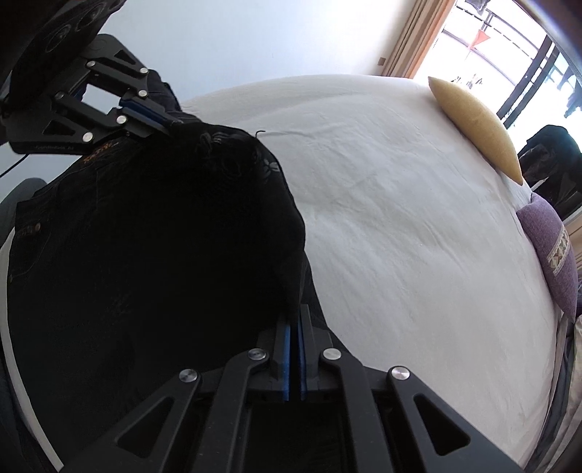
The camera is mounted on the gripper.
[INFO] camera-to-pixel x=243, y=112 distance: 26.3 centimetres.
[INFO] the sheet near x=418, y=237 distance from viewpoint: 22.7 centimetres.
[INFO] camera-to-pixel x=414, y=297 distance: 19.6 centimetres.
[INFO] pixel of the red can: Red can not visible.
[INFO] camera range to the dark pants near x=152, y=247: 15.6 centimetres.
